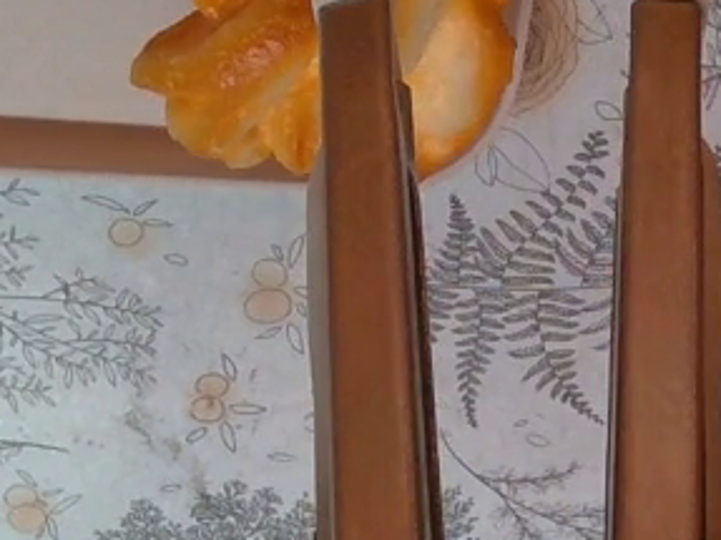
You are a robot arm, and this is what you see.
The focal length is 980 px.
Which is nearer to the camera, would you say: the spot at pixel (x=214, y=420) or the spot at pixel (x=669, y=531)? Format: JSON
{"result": "spot at pixel (x=669, y=531)"}
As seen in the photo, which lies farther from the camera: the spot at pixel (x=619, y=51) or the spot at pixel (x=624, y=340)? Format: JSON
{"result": "spot at pixel (x=619, y=51)"}
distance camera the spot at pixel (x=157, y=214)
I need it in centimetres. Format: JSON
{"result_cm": 26.6}
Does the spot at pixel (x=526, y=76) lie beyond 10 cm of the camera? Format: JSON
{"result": true}
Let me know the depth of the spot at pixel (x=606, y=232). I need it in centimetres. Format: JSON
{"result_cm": 28.5}
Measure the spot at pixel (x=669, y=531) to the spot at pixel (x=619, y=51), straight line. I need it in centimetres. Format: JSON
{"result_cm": 20.9}
